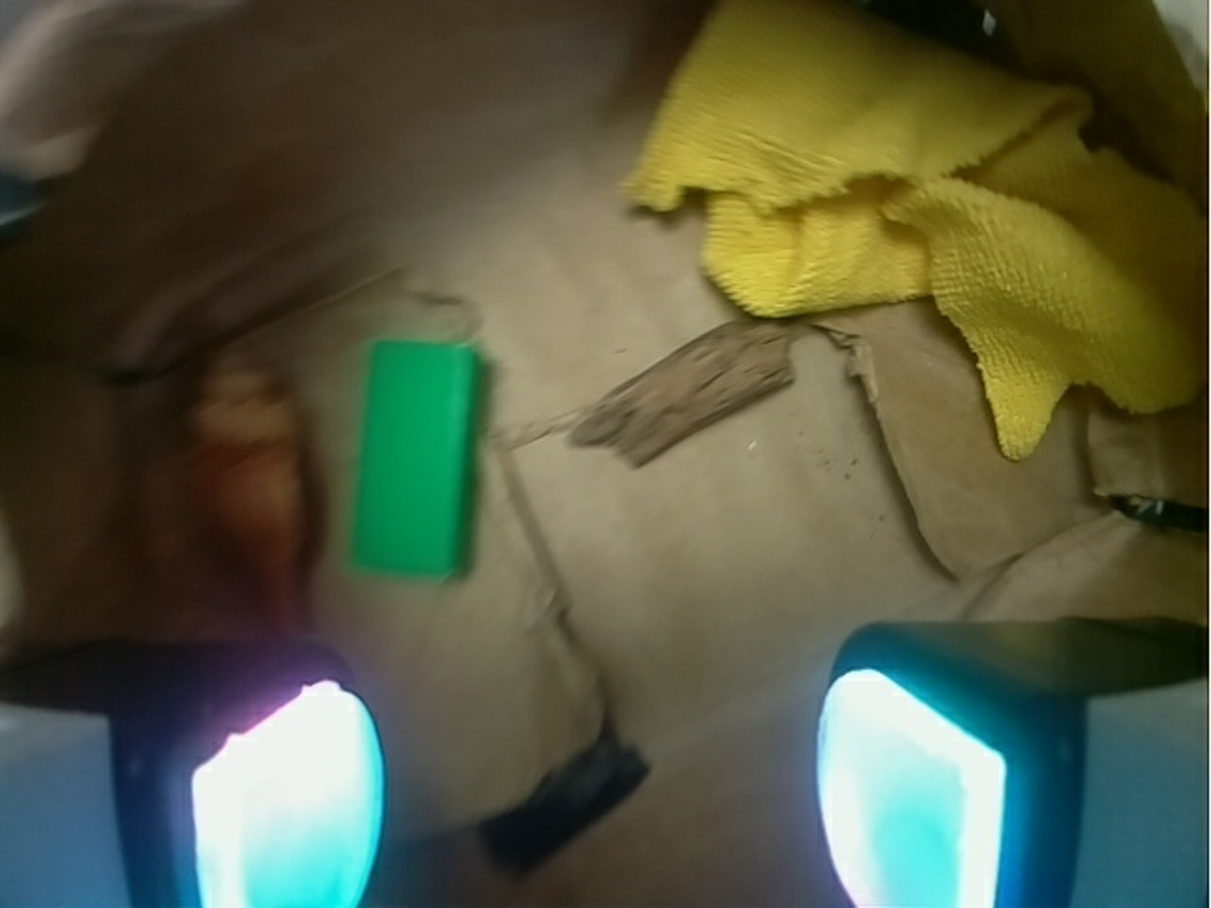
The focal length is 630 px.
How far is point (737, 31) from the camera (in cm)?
14.5
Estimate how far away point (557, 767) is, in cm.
17.3
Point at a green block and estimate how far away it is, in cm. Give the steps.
Location: (422, 386)
Edge pixels: (408, 574), (423, 344)
Span in the image = sqrt((423 - 408)^2 + (574 - 344)^2) = 230 px
True span: about 6.0 cm
Depth = focal length * true span / span in the image = 630 * 6.0 / 230 = 16.4 cm
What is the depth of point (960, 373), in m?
0.173
